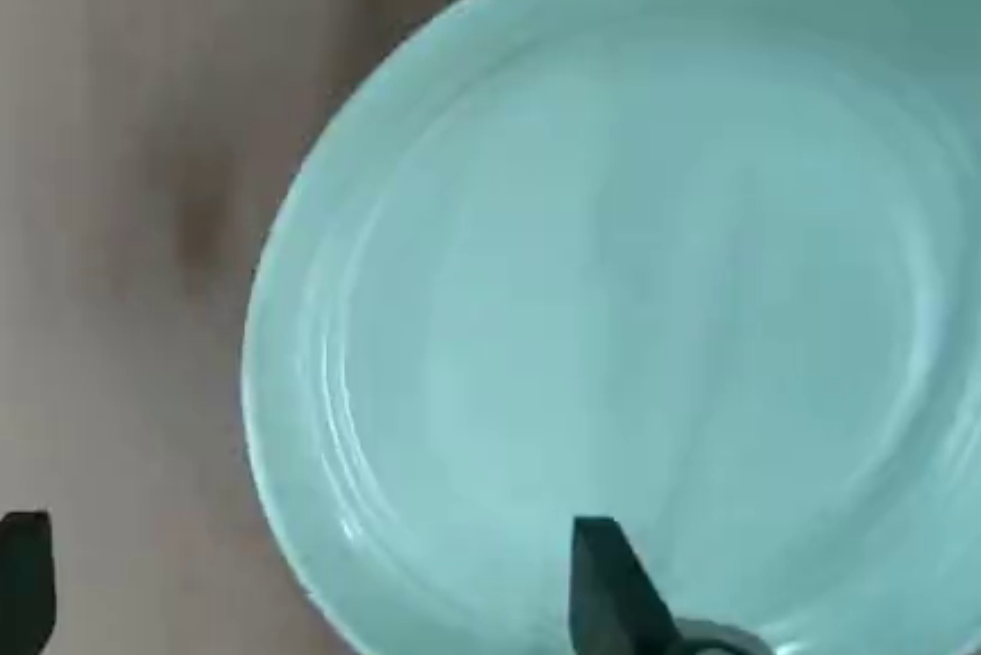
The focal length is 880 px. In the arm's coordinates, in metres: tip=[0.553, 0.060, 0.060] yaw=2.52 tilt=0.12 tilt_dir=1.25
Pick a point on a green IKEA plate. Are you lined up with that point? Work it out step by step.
Green IKEA plate: at (685, 243)
Where the gripper would land: (324, 404)
Error right in the image ≈ 0.086 m
Error up in the image ≈ 0.037 m
Image right, in the arm's axes = (cos(yaw), sin(yaw)) = (cos(2.52), sin(2.52)) = (-0.813, 0.582)
Image up, in the arm's axes = (-sin(yaw), cos(yaw)) = (-0.582, -0.813)
Move = error right × image right + error up × image up = 0.086 × (-0.813, 0.582) + 0.037 × (-0.582, -0.813) = (-0.091, 0.020) m
Target = tip + move = (0.553, 0.060) + (-0.091, 0.020) = (0.462, 0.080) m
Length of the move = √((-0.091)² + 0.020²) = 0.093 m
Lined up (within 0.02 m)? 0.093 ≥ 0.02, so no
